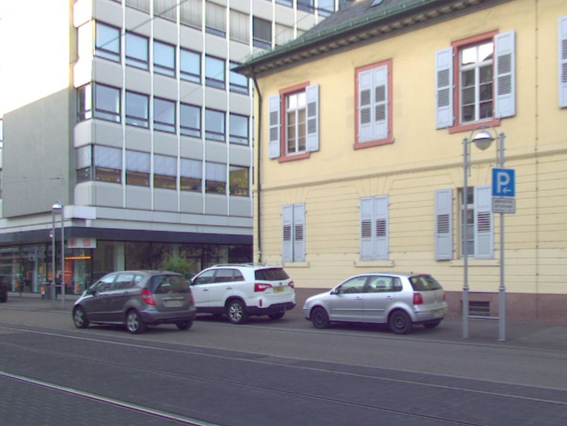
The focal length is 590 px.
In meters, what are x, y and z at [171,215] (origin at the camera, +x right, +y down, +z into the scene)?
(-6.47, 0.18, 35.05)

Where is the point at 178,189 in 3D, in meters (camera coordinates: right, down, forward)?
(-6.12, -1.30, 35.49)

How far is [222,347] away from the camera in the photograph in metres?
12.1

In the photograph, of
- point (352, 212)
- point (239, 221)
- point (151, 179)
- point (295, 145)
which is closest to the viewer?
point (352, 212)

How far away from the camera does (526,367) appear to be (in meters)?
9.06

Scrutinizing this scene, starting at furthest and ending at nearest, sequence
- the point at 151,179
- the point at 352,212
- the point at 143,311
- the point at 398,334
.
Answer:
the point at 151,179
the point at 352,212
the point at 143,311
the point at 398,334

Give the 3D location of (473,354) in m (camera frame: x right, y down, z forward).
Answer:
(3.50, 2.51, 10.59)

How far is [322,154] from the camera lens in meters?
20.7

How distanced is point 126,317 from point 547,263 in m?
10.9

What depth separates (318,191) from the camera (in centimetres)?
2067

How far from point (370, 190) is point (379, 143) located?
1478 millimetres

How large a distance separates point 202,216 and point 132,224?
4560 mm

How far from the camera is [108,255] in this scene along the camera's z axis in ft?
130

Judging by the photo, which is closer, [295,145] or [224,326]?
[224,326]

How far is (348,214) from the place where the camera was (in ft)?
64.7

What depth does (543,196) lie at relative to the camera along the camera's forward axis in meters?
15.4

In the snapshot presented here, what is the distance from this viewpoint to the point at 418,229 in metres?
17.9

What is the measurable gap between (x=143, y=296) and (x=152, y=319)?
2.05ft

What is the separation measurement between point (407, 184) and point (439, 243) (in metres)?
2.17

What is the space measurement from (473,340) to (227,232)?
86.2 ft

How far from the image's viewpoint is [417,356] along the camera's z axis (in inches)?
409

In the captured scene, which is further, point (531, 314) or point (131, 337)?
point (531, 314)

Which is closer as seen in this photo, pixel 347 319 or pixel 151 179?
pixel 347 319
